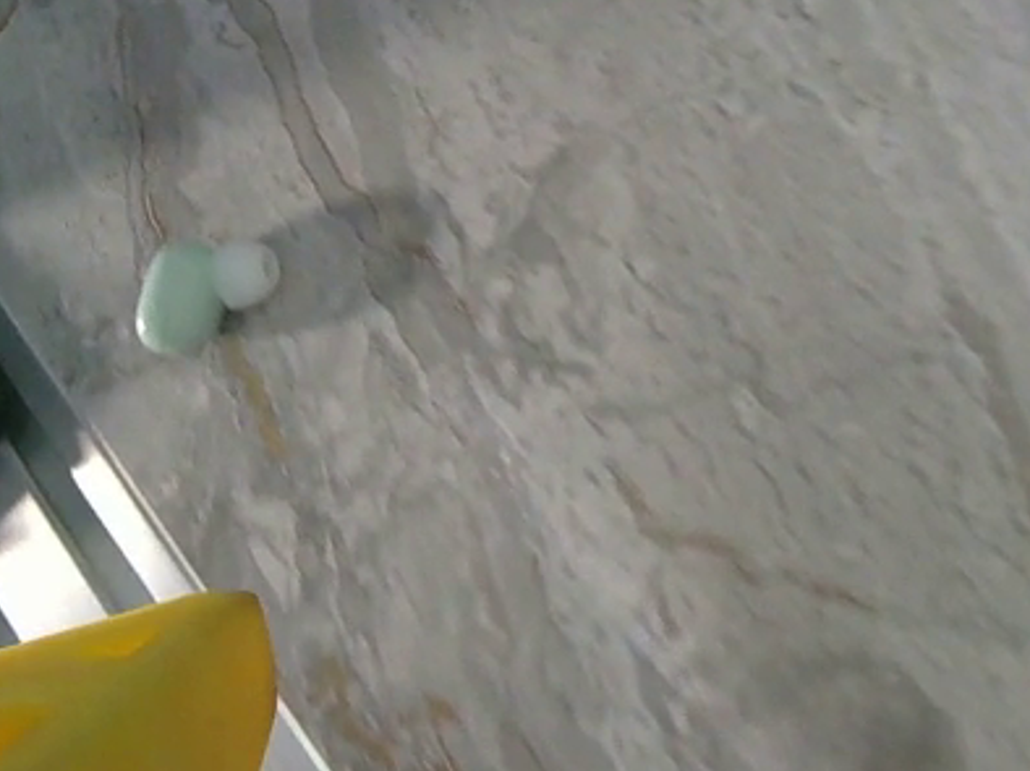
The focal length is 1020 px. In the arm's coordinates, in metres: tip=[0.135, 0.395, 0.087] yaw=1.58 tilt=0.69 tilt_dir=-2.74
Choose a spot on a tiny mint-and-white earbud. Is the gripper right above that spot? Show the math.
Tiny mint-and-white earbud: pixel (202, 288)
Spot straight below the gripper: (796, 555)
Error right in the picture ≈ -0.105 m
Error up in the picture ≈ 0.047 m
Picture right, in the arm's axes = (cos(yaw), sin(yaw)) = (cos(1.58), sin(1.58)) = (-0.009, 1.000)
Picture up, in the arm's axes = (-sin(yaw), cos(yaw)) = (-1.000, -0.009)
Move = error right × picture right + error up × picture up = -0.105 × (-0.009, 1.000) + 0.047 × (-1.000, -0.009) = (-0.046, -0.105) m
Goal = tip + move = (0.135, 0.395) + (-0.046, -0.105) = (0.089, 0.290) m
Distance to move = √((-0.046)² + (-0.105)²) = 0.115 m
Lined up (within 0.02 m)? 0.115 ≥ 0.02, so no
